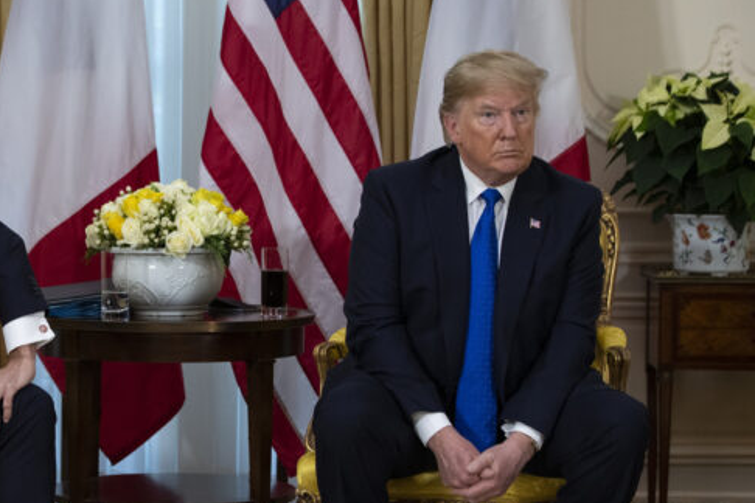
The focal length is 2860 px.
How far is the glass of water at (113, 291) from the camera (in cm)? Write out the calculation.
Endpoints: (113, 253), (113, 321)
Real size ≈ 18.4 cm
Apparent size = 321 - 253 = 68 px
Distance from the camera = focal length * real size / apparent size = 2860 * 18.4 / 68 = 773.9 cm
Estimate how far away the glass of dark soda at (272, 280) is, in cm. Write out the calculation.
Endpoints: (273, 245), (275, 314)
Real size ≈ 20.1 cm
Apparent size = sqrt((275 - 273)^2 + (314 - 245)^2) = 69 px
Distance from the camera = focal length * real size / apparent size = 2860 * 20.1 / 69 = 833.1 cm
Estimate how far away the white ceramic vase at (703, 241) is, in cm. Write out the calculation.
Endpoints: (671, 243), (749, 243)
Real size ≈ 25.5 cm
Apparent size = 749 - 671 = 78 px
Distance from the camera = focal length * real size / apparent size = 2860 * 25.5 / 78 = 935.0 cm
